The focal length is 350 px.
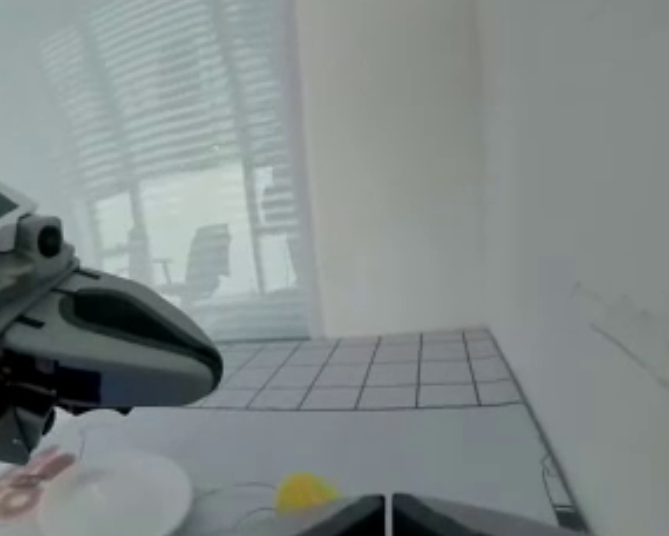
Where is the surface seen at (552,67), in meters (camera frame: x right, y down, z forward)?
(0.161, -0.162, 0.230)

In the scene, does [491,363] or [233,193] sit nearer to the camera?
[491,363]

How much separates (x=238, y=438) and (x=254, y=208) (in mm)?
377

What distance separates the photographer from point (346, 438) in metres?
0.31

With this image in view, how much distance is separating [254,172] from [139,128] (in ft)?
0.84

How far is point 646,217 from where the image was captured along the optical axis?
0.13 metres

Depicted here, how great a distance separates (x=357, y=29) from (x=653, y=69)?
492 mm

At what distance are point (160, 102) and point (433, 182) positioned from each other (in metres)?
0.50

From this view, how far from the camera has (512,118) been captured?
349mm

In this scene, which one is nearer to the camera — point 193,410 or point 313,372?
point 193,410

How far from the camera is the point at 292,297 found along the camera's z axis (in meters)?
0.61

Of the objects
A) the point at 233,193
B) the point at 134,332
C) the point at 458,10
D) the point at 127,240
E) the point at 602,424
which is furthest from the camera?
the point at 127,240

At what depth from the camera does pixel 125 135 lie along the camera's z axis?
0.63 metres

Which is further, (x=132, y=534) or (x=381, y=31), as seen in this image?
(x=381, y=31)

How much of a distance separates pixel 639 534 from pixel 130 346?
264 millimetres

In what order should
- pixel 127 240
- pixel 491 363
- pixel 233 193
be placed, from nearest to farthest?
pixel 491 363, pixel 233 193, pixel 127 240

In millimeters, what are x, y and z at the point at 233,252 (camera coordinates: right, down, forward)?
(-176, -28, 623)

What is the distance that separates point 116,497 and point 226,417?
151mm

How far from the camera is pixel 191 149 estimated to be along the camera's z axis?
0.61m

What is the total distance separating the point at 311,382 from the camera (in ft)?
1.46

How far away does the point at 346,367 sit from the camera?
46.7cm

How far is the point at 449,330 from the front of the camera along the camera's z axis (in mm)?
543

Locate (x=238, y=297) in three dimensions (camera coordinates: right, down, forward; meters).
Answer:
(-0.173, 0.050, 0.635)
